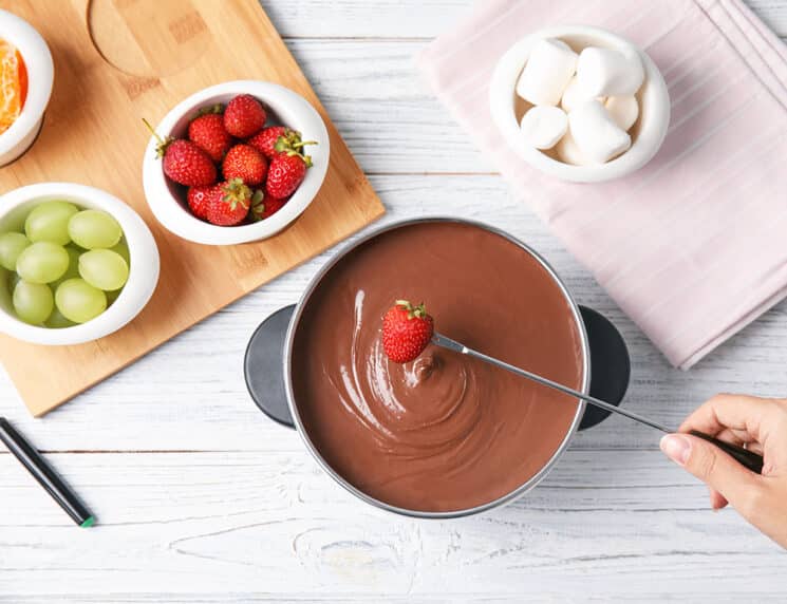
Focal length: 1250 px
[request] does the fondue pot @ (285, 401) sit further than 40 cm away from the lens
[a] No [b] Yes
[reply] [b]
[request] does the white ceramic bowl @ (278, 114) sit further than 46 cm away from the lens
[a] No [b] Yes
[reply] [b]
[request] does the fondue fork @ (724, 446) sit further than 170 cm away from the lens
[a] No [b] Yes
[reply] [a]
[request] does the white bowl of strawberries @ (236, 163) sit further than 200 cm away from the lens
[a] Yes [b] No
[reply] [b]
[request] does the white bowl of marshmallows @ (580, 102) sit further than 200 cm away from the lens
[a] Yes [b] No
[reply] [b]
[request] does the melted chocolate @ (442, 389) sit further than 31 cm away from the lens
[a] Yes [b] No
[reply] [a]
